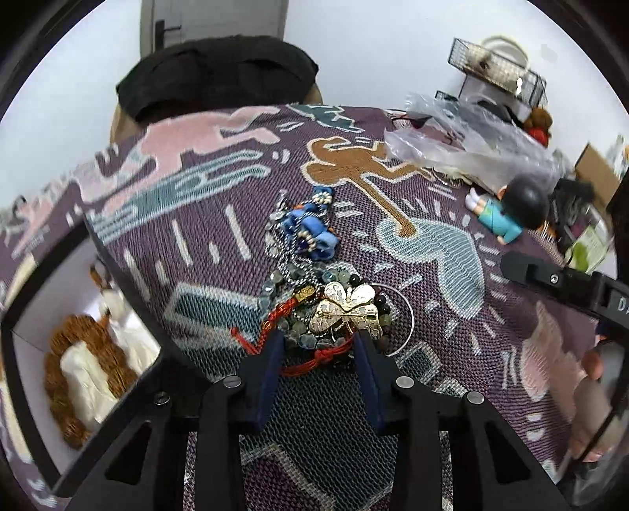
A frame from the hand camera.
The scene depth at the spot at pixel column 228, row 86 is 0.389 meters.
The straight-line distance between the woven blanket at column 451, row 353 and the spot at pixel column 459, row 98 is 0.840 meters.
The camera sees the woven blanket at column 451, row 353 at a depth of 0.140 meters.
